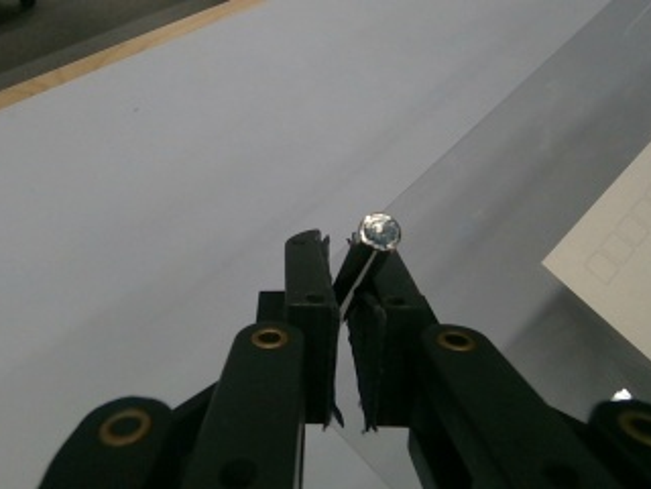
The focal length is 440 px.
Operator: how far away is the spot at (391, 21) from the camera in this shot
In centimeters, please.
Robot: 35.5 centimeters
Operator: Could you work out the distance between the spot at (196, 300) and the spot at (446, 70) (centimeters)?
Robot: 24.1 centimeters
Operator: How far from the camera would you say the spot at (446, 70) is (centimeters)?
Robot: 32.5 centimeters
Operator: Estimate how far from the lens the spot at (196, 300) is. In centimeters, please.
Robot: 21.4 centimeters
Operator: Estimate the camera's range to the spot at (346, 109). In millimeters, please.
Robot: 296 millimeters
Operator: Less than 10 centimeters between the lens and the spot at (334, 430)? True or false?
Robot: false
